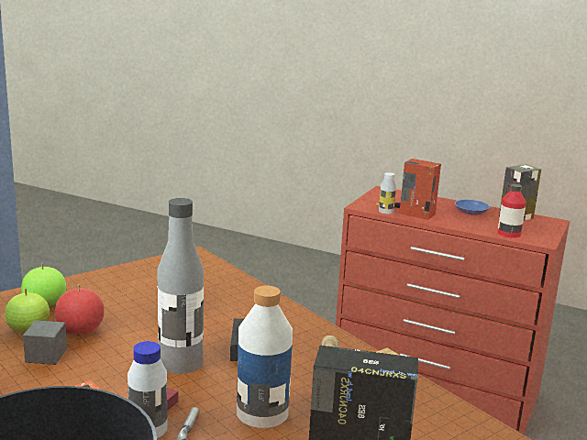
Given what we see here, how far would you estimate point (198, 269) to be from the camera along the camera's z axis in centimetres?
99.1

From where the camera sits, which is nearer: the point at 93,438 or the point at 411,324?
the point at 93,438

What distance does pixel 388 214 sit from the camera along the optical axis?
2.408 metres

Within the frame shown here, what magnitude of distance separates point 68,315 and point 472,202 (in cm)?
169.1

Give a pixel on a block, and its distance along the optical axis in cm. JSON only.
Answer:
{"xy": [45, 342], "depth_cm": 101.8}

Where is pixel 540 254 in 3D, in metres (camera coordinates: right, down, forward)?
(0.703, 0.098, 2.192)

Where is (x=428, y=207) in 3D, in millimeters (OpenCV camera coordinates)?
(414, -38, 2361)

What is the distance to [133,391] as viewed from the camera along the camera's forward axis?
868 mm

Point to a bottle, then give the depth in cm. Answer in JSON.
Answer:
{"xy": [264, 362], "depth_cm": 88.8}

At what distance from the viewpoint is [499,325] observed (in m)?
2.308

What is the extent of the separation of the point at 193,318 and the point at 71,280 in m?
0.367

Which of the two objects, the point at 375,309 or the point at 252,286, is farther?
the point at 375,309

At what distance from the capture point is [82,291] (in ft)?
3.612

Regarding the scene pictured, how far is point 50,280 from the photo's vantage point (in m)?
1.159

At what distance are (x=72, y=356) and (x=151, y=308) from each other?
0.572ft

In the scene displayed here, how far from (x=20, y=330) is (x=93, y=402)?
0.361 metres

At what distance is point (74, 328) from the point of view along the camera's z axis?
3.554 ft

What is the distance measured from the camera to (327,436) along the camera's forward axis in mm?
727

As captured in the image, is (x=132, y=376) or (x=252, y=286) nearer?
(x=132, y=376)
